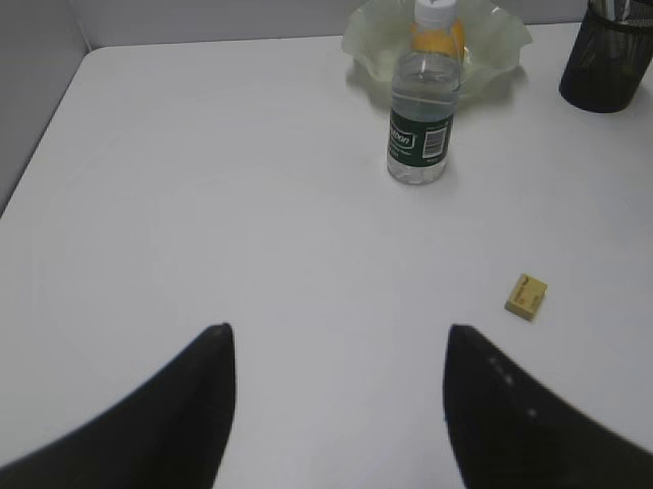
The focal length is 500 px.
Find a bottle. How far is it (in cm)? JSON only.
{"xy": [420, 116], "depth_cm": 43.3}
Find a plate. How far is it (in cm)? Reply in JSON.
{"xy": [500, 42], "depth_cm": 60.7}
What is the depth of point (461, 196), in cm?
48.1
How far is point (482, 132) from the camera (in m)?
0.542
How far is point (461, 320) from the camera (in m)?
0.391
